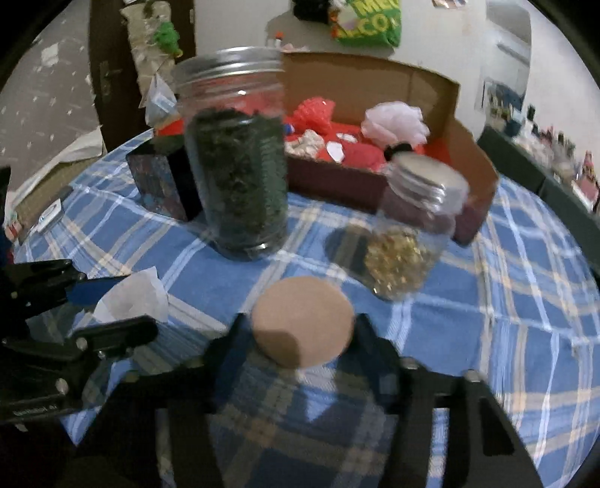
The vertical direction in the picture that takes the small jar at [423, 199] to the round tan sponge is down.
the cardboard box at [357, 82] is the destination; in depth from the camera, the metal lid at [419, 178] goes farther
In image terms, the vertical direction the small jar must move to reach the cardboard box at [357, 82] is up.
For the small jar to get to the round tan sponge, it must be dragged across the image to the left.
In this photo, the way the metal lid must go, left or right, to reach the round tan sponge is left.
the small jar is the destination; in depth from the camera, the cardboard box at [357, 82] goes closer
